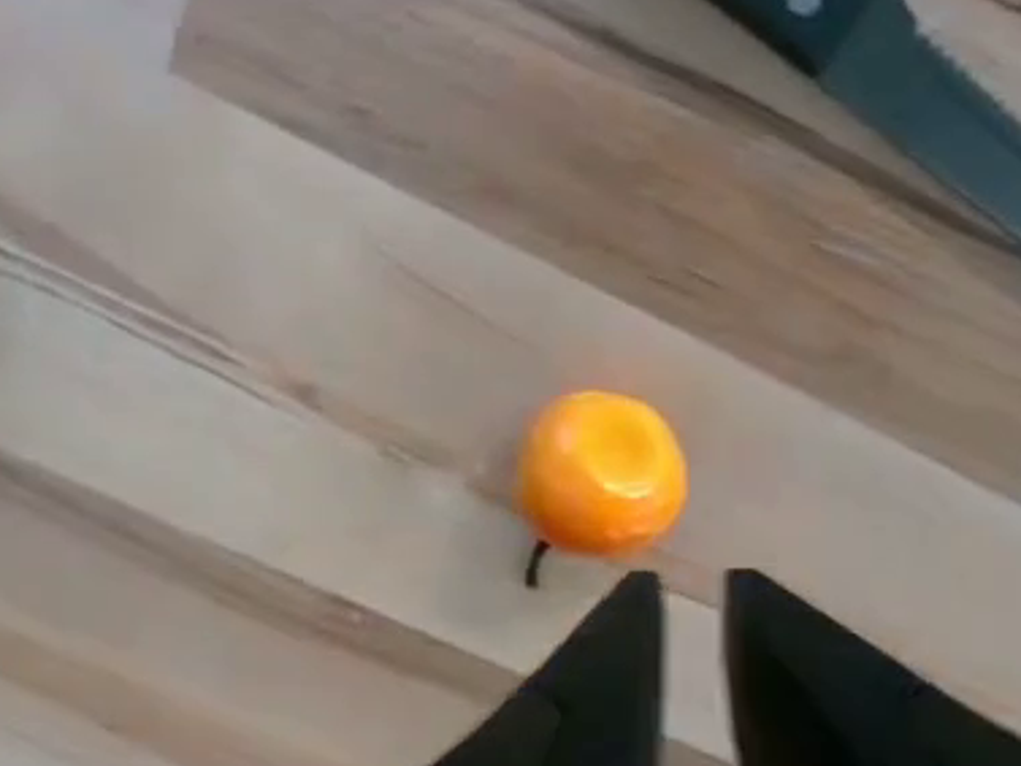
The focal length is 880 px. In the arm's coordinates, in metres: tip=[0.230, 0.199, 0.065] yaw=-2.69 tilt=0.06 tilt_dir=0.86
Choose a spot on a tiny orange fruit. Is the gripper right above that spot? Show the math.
Tiny orange fruit: pixel (605, 472)
Where the gripper would land: (695, 404)
Gap right in the picture ≈ -0.016 m
Gap up in the picture ≈ -0.003 m
Picture right, in the arm's axes = (cos(yaw), sin(yaw)) = (cos(-2.69), sin(-2.69)) = (-0.900, -0.436)
Picture up, in the arm's axes = (-sin(yaw), cos(yaw)) = (0.436, -0.900)
Move = gap right × picture right + gap up × picture up = -0.016 × (-0.900, -0.436) + (-0.003) × (0.436, -0.900) = (0.013, 0.010) m
Target = tip + move = (0.230, 0.199) + (0.013, 0.010) = (0.243, 0.209) m
Length of the move = √(0.013² + 0.010²) = 0.016 m
Lined up (within 0.02 m)? 0.016 < 0.02, so yes
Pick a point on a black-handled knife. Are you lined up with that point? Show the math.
Black-handled knife: pixel (960, 125)
Where the gripper would land: (695, 404)
Gap right in the picture ≈ 0.044 m
Gap up in the picture ≈ 0.054 m
Picture right, in the arm's axes = (cos(yaw), sin(yaw)) = (cos(-2.69), sin(-2.69)) = (-0.900, -0.436)
Picture up, in the arm's axes = (-sin(yaw), cos(yaw)) = (0.436, -0.900)
Move = gap right × picture right + gap up × picture up = 0.044 × (-0.900, -0.436) + 0.054 × (0.436, -0.900) = (-0.016, -0.068) m
Target = tip + move = (0.230, 0.199) + (-0.016, -0.068) = (0.214, 0.131) m
Length of the move = √((-0.016)² + (-0.068)²) = 0.070 m
Lined up (within 0.02 m)? 0.070 ≥ 0.02, so no
